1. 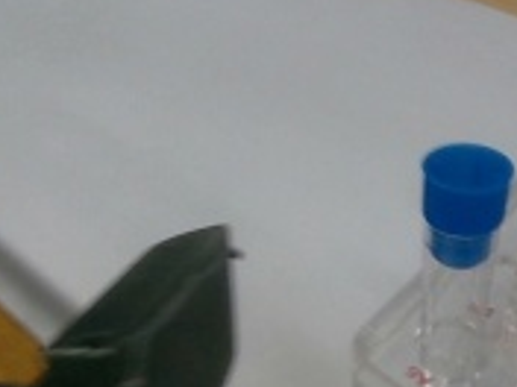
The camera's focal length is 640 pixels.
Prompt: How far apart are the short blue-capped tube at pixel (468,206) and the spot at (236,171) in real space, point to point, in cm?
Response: 20.6 cm.

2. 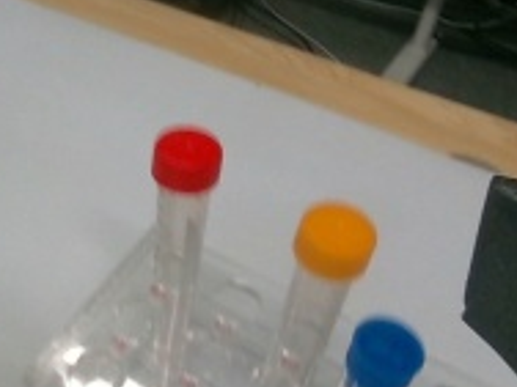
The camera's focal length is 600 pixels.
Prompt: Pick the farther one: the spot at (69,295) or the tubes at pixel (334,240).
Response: The spot at (69,295).

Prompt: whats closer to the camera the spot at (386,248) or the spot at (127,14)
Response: The spot at (386,248).

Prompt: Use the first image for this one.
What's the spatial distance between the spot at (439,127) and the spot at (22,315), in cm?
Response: 20.1 cm.

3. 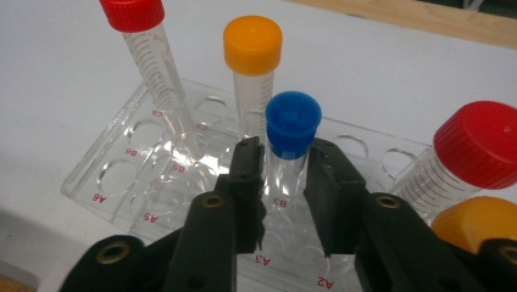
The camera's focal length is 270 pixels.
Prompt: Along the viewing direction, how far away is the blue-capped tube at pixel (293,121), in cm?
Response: 6.8 cm.

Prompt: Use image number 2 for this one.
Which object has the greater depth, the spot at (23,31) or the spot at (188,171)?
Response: The spot at (23,31).

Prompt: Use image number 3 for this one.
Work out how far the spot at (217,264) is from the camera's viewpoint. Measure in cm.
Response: 5.0 cm.

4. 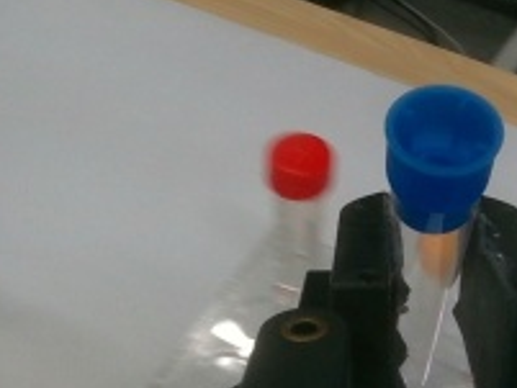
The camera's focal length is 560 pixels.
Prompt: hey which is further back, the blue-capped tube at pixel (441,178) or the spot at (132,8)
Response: The spot at (132,8).

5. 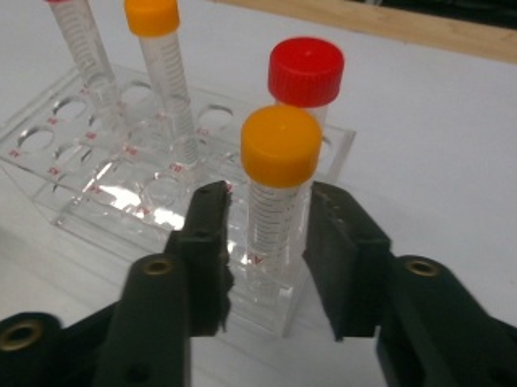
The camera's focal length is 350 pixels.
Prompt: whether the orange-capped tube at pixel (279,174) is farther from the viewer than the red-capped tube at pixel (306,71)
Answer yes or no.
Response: No.

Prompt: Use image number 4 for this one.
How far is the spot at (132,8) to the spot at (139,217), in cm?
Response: 22.6 cm.

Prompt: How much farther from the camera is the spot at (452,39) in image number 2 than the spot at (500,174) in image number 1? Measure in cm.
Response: 177.6 cm.

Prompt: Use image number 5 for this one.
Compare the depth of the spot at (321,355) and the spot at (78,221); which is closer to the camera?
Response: The spot at (321,355).

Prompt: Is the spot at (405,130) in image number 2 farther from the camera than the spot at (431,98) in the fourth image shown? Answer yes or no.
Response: Yes.

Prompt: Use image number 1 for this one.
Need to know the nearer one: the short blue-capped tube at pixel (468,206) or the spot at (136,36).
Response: The short blue-capped tube at pixel (468,206).

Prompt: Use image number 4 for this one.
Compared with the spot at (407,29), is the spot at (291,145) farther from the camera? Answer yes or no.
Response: No.

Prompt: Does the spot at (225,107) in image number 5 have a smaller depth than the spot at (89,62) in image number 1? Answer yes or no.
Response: Yes.

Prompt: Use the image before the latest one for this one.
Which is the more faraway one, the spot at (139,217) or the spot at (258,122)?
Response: The spot at (258,122).

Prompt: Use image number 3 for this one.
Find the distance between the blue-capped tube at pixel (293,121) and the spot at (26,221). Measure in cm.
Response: 20.5 cm.

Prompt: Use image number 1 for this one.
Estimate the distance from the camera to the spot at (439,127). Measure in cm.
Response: 31.4 cm.

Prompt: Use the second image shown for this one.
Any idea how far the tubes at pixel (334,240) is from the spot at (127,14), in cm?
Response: 42.0 cm.

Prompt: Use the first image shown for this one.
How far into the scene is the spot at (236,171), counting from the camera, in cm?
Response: 30.6 cm.

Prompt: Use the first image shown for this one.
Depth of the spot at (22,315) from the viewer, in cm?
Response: 25.6 cm.

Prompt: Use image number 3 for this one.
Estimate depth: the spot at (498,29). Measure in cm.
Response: 32.0 cm.

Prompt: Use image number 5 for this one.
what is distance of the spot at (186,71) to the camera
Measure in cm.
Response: 30.5 cm.

